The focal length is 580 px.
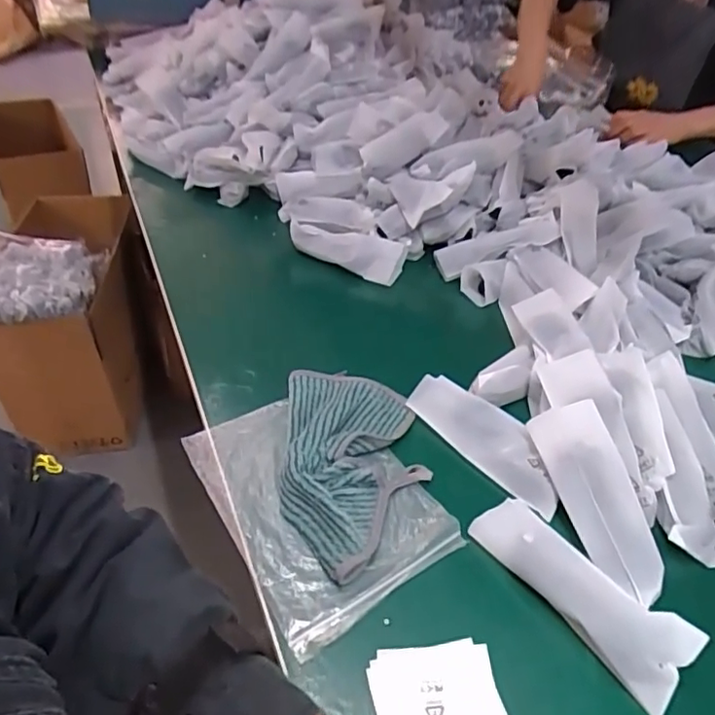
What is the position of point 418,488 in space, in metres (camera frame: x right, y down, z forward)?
(0.050, 0.107, 0.471)

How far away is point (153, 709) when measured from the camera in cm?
28.4

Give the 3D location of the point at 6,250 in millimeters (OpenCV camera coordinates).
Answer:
(-732, -223, 1234)

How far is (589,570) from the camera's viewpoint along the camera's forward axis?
39.0 cm

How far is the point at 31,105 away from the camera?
6.315ft

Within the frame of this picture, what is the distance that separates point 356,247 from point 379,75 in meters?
0.335

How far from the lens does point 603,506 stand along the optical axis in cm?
43.1

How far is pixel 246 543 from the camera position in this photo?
433 millimetres

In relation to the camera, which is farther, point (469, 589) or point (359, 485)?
point (359, 485)

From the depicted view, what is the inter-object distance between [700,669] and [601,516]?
0.110 meters

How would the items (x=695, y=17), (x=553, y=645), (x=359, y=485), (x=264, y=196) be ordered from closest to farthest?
(x=553, y=645)
(x=359, y=485)
(x=264, y=196)
(x=695, y=17)

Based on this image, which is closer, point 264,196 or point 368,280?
point 368,280

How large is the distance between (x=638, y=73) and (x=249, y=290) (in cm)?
82.1

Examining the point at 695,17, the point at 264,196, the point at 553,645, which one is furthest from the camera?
the point at 695,17

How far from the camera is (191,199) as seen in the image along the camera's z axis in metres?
0.889

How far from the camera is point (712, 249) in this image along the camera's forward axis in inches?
25.69

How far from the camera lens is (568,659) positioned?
37.5 centimetres

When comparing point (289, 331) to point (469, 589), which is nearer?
point (469, 589)

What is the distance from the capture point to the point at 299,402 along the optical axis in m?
0.538

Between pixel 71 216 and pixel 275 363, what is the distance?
841 mm

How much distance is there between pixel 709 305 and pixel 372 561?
0.457 metres

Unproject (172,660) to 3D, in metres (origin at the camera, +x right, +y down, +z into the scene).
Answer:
(-0.090, 0.148, 0.288)

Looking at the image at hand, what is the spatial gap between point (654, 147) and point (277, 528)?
29.27 inches
